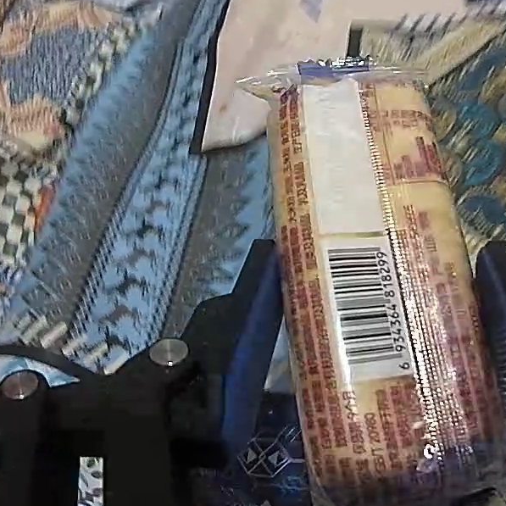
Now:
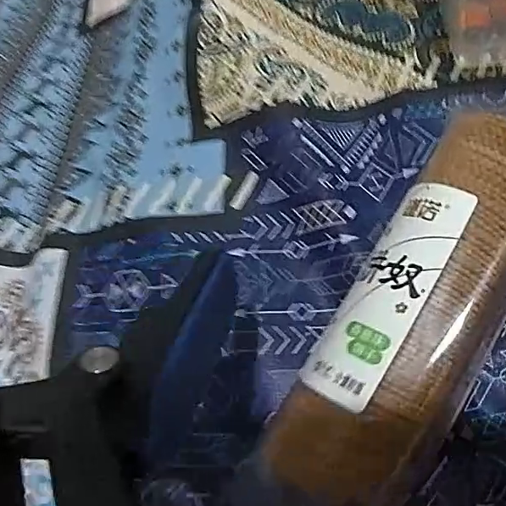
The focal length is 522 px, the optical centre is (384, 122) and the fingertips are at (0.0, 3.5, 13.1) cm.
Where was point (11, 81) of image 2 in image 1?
[120, 196]
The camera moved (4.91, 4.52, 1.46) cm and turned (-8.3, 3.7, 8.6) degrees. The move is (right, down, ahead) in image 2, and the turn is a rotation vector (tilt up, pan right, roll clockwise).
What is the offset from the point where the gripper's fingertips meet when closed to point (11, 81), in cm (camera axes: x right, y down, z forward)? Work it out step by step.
Match in image 1: (120, 196)
Lens distortion: too large to triangulate
Depth by eye ≈ 22.3 cm
Right of the camera ≈ -19.7 cm
Down from the camera ≈ -2.2 cm
From the fingertips = (right, down, depth) − fingertips = (-19.7, -2.2, 22.3) − (0.0, 3.5, 13.1) = (-19.7, -5.7, 9.2) cm
Between the fingers? no
